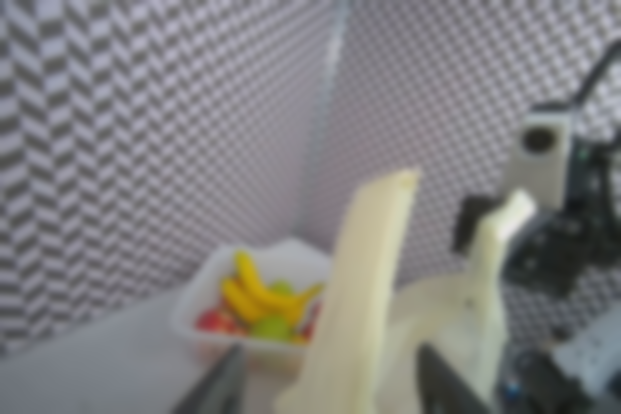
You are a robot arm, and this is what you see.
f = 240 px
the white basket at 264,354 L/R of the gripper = left
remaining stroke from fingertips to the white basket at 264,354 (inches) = 8
